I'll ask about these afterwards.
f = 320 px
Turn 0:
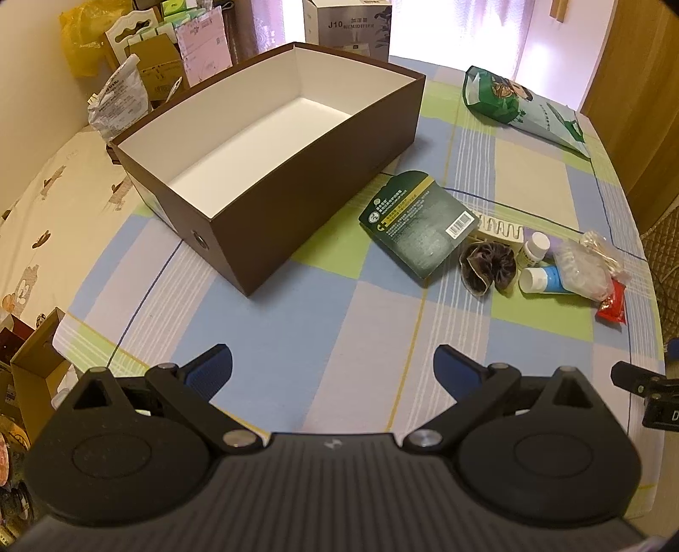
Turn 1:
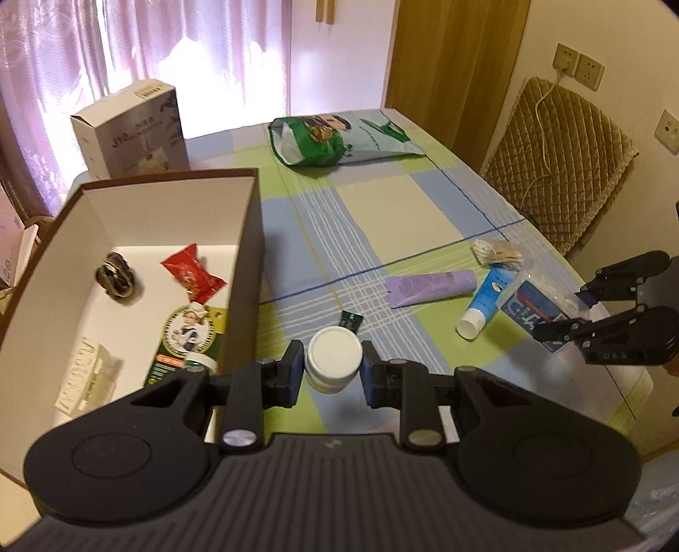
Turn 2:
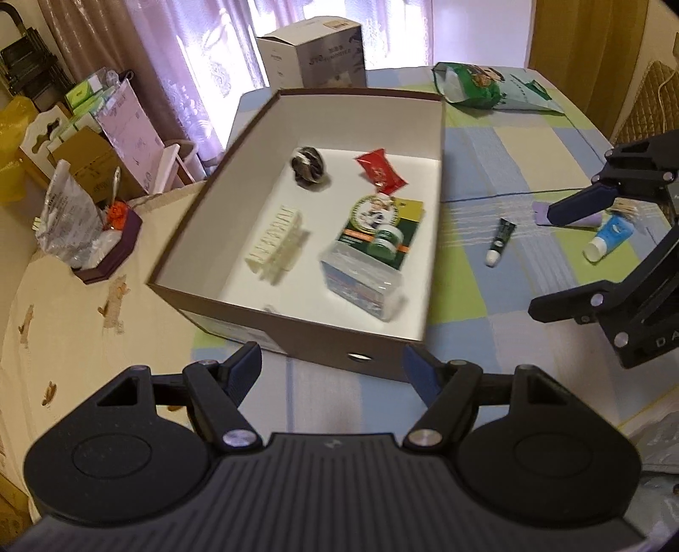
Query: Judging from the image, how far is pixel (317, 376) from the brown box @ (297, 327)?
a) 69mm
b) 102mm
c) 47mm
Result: b
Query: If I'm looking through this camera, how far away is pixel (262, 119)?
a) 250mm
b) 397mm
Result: b
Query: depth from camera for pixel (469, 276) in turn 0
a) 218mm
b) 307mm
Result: b
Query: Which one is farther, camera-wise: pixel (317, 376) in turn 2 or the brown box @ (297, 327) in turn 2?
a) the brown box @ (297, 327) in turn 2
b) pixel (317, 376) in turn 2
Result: b
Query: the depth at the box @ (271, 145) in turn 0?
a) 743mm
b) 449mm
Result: b
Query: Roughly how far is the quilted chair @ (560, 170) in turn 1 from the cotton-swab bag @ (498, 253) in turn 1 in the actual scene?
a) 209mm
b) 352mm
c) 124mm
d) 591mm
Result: d
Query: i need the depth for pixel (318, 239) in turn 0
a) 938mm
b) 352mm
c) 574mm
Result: b
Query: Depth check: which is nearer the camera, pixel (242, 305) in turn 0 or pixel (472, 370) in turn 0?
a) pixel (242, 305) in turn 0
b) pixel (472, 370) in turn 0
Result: b
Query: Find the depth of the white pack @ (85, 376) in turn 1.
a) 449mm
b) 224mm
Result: b
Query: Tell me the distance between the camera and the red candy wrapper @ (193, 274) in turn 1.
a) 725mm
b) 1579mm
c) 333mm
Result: c
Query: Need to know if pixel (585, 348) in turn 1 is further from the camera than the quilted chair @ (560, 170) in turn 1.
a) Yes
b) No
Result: b
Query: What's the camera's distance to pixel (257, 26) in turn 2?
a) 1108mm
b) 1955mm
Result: a
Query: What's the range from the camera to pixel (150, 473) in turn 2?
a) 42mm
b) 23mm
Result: a
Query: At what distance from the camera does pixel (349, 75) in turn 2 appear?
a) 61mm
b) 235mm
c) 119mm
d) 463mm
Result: d
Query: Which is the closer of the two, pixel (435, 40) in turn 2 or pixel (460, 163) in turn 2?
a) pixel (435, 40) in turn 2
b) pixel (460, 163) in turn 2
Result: b
